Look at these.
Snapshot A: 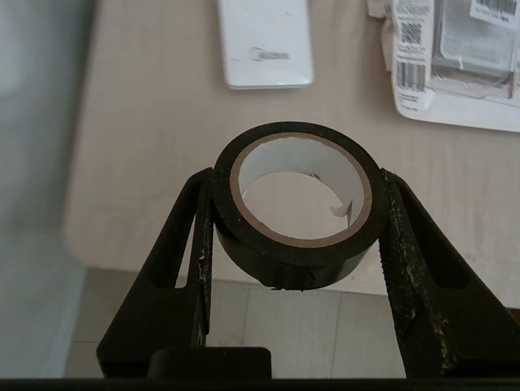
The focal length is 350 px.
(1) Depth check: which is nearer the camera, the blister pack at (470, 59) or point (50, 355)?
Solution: blister pack at (470, 59)
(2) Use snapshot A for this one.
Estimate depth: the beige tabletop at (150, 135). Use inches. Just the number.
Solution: 8
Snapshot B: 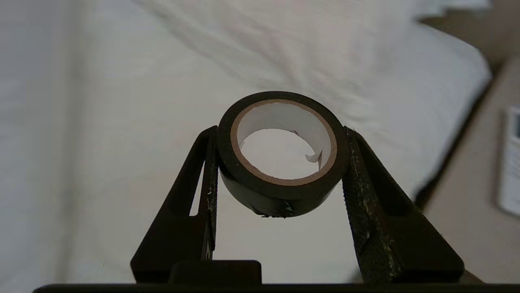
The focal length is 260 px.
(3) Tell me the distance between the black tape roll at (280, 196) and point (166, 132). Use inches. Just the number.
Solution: 14
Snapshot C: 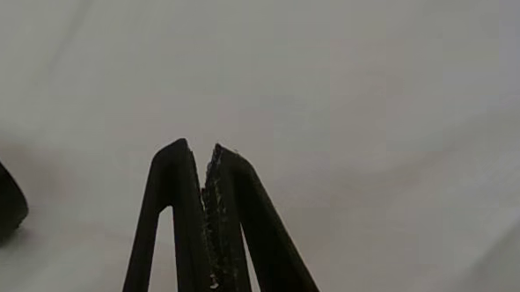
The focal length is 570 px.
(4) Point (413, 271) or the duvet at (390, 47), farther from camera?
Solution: duvet at (390, 47)
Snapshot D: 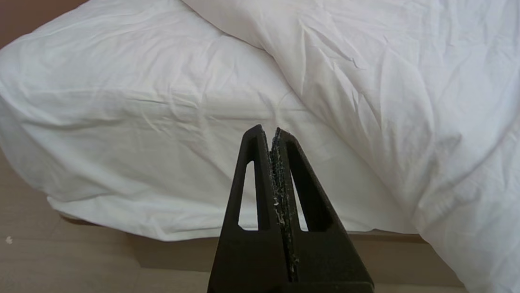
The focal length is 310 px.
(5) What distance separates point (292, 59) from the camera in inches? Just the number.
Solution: 16
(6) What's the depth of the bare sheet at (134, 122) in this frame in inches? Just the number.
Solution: 17
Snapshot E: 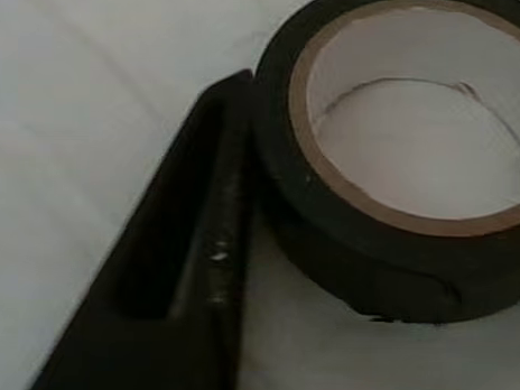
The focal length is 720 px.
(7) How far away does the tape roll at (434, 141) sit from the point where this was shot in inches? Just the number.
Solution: 5
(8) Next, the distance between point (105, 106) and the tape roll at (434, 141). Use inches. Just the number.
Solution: 2
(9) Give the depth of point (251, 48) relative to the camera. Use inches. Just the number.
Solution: 5
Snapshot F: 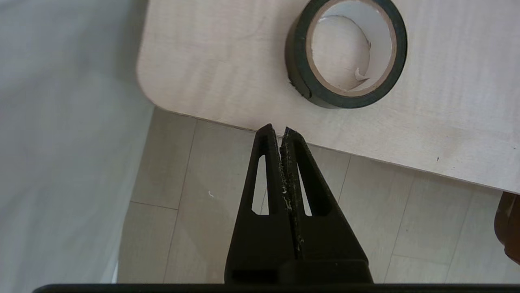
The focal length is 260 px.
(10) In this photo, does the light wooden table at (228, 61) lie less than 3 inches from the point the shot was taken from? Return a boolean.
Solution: False
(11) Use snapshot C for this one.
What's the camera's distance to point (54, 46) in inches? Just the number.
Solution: 11
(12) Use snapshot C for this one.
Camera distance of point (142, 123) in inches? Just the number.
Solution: 10
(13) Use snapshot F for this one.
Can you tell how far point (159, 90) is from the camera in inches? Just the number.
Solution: 5
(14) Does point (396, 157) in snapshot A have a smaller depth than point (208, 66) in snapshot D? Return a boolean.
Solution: True
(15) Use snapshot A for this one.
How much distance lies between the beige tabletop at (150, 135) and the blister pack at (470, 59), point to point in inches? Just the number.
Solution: 8
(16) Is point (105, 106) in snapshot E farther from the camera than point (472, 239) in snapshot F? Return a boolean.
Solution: False
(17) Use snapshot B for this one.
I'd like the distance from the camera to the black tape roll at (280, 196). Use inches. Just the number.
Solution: 4
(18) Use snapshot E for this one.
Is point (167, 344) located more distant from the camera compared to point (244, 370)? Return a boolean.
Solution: False
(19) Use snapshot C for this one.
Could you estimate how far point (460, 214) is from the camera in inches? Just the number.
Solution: 9
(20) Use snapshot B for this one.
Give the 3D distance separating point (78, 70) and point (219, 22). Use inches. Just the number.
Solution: 9
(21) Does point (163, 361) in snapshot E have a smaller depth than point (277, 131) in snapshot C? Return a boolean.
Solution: True
